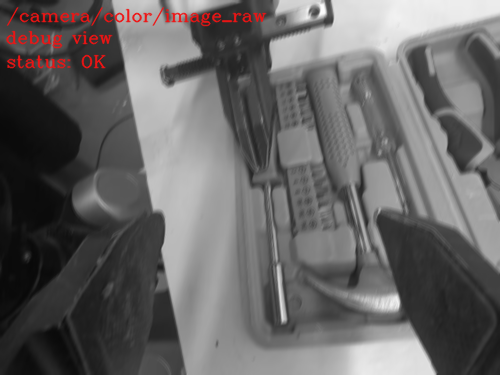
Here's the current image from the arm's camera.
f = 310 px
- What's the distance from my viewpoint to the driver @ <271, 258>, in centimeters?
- 19.0 centimetres
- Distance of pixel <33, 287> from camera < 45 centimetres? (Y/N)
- Y
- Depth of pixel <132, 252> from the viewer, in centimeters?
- 7.4 centimetres
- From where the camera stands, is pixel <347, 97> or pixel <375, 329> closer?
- pixel <375, 329>
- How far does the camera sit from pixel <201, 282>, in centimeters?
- 21.5 centimetres
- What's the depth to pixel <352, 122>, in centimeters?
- 21.5 centimetres
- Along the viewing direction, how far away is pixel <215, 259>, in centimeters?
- 22.0 centimetres
